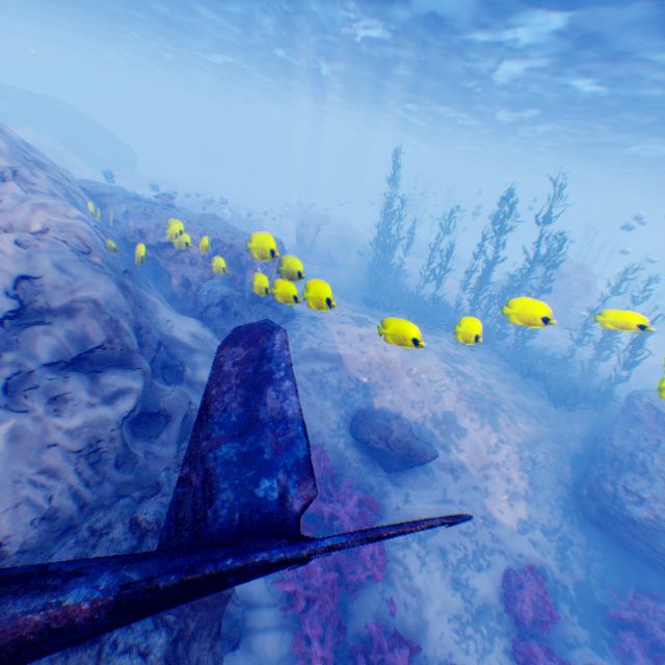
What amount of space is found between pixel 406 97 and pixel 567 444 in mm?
26744

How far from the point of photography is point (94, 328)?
19.4 feet

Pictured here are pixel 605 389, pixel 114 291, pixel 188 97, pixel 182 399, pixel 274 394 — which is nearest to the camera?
pixel 274 394

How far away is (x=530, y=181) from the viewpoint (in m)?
62.6

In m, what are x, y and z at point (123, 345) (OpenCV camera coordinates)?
(-3.90, 0.24, 6.19)

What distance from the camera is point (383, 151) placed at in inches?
2968

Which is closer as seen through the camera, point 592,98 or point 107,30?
point 592,98

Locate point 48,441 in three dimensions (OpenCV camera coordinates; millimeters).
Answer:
(-4327, 1653, 5062)

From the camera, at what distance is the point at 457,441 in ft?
36.8

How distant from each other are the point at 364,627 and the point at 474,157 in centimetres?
5735

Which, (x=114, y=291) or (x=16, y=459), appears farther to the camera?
(x=114, y=291)

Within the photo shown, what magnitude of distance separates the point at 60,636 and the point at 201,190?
4625 centimetres

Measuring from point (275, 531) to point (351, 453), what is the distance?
24.9 ft

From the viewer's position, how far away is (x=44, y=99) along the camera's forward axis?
107ft

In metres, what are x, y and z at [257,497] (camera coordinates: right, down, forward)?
(-0.73, 1.59, 3.20)

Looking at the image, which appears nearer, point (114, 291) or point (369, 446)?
point (114, 291)

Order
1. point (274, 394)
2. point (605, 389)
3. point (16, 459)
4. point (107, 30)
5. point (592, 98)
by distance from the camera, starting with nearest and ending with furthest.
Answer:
point (274, 394) < point (16, 459) < point (605, 389) < point (592, 98) < point (107, 30)

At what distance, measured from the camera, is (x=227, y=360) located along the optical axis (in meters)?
4.16

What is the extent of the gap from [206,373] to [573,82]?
2142cm

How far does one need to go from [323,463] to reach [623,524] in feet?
29.0

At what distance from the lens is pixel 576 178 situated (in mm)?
45312

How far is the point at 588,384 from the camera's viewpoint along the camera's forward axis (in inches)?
634

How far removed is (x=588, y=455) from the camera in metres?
11.8
